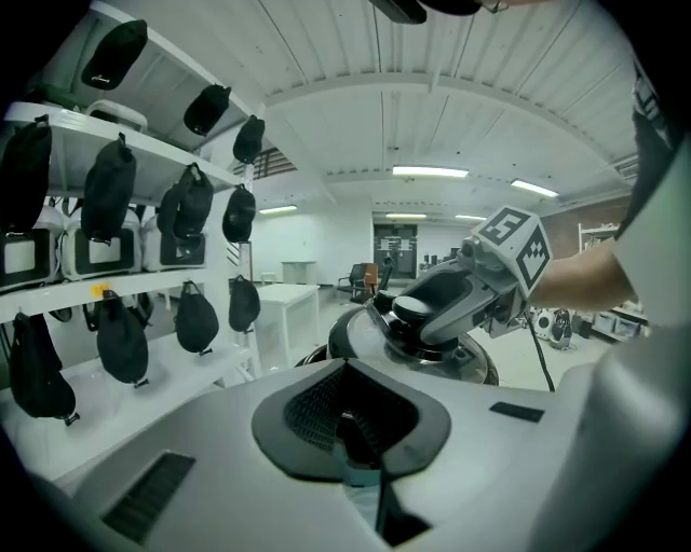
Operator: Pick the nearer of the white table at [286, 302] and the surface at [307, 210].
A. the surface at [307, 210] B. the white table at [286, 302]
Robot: B
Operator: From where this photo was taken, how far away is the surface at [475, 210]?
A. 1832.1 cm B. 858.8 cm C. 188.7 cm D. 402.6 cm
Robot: D
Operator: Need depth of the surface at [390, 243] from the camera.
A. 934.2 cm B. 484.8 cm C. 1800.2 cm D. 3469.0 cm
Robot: B
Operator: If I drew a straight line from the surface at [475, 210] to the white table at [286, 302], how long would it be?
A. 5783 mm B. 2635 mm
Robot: A
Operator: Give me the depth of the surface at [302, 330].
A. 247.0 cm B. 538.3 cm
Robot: A
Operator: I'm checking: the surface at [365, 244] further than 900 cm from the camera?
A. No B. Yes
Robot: A
